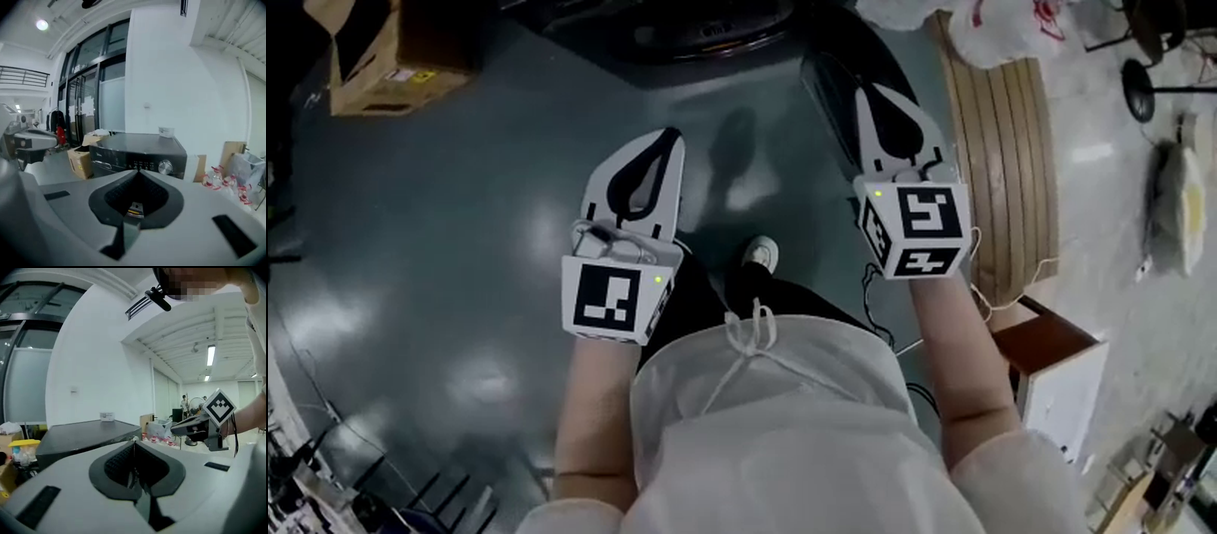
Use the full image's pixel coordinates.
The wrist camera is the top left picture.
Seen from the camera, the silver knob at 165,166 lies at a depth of thirty-one centimetres.
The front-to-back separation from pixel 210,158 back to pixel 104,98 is one hundred centimetres.
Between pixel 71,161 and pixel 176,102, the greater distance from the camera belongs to pixel 71,161.
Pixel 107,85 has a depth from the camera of one hundred eighty centimetres.
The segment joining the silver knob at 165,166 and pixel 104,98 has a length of two hundred ten centimetres.
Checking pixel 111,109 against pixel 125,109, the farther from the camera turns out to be pixel 111,109.
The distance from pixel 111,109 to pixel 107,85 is sixty-seven centimetres.
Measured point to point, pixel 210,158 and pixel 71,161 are two hundred forty-two centimetres apart.
